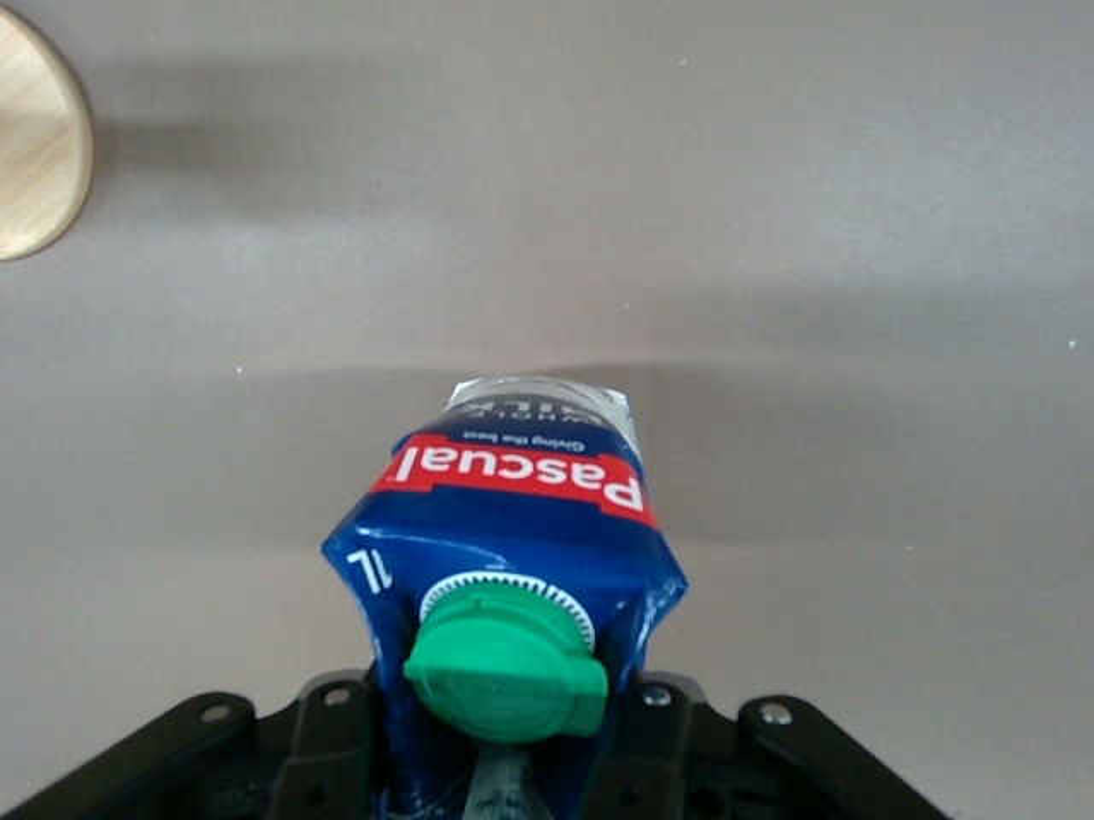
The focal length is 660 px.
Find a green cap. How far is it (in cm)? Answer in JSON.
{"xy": [499, 665], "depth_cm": 10.7}
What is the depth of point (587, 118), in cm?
32.4
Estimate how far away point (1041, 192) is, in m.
0.333
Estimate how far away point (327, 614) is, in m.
0.382
